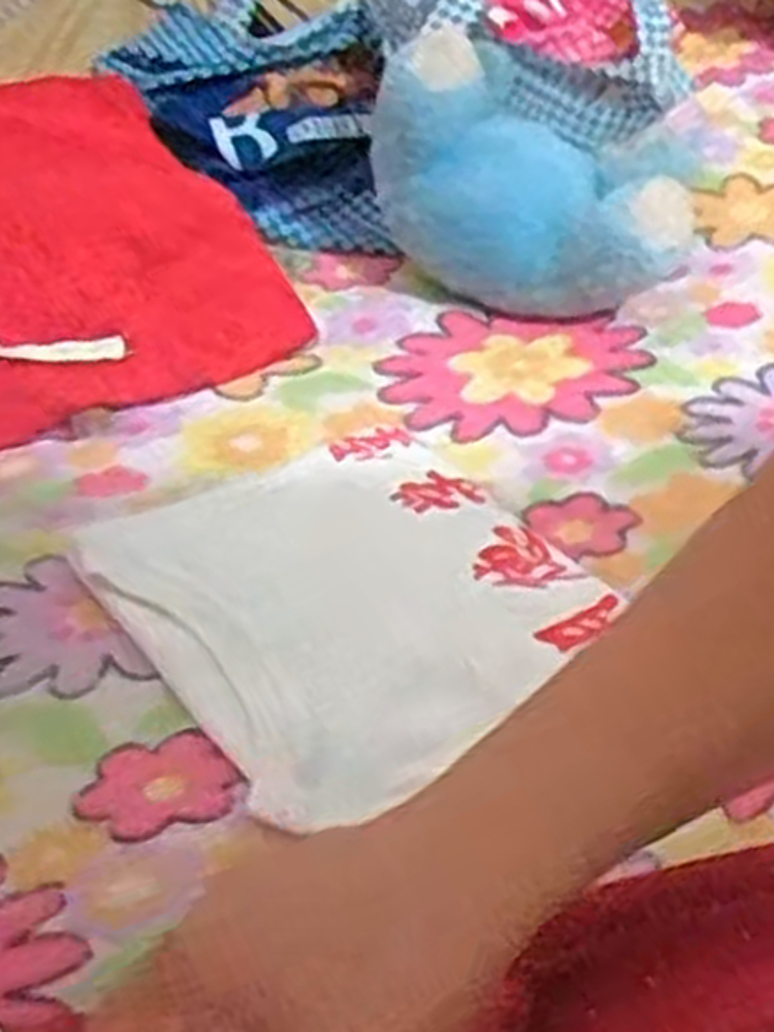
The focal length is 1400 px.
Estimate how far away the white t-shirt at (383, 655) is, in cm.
61.9
